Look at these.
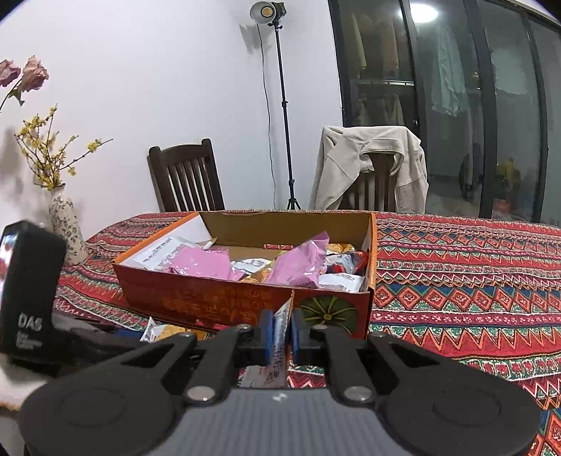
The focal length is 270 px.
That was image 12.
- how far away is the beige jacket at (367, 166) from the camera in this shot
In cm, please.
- 119.7 centimeters
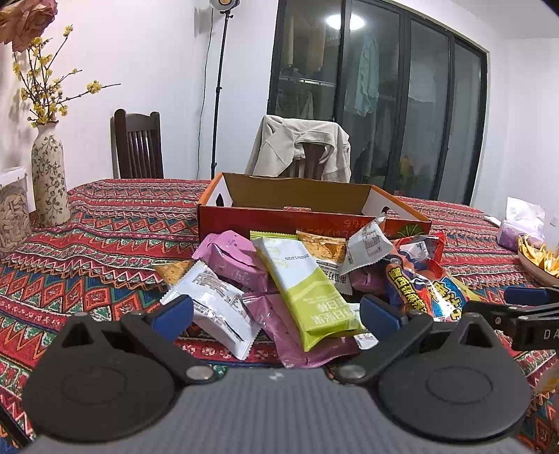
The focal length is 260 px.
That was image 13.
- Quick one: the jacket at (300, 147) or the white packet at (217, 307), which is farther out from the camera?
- the jacket
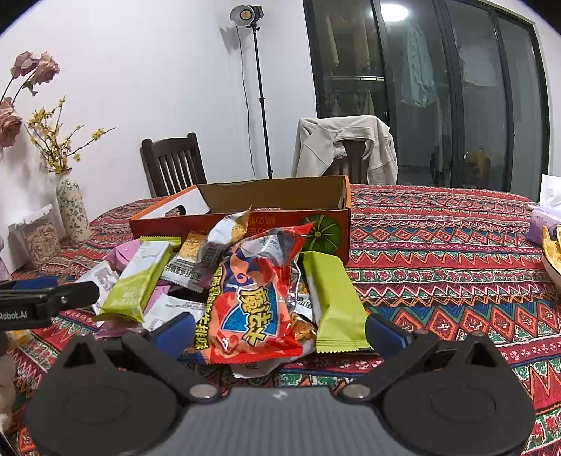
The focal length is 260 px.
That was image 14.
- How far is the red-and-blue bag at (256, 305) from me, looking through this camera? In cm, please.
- 19.5 centimeters
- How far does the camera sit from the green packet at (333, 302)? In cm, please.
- 20.3 centimeters
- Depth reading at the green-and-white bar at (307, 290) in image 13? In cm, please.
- 21.0 centimeters
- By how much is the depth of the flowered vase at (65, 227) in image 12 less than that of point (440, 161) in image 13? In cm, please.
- 171.1 centimeters
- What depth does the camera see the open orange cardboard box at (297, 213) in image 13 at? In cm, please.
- 31.0 centimeters
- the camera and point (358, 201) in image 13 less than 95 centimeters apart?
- yes
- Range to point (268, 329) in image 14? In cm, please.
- 17.5 centimeters
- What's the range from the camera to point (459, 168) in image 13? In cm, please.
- 229.0 centimeters
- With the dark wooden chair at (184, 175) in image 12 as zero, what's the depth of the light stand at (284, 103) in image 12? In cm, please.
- 61.5 centimeters
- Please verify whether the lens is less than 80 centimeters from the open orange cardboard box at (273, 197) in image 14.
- yes
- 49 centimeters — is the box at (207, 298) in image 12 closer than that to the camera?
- yes
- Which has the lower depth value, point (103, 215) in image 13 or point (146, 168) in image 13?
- point (103, 215) in image 13
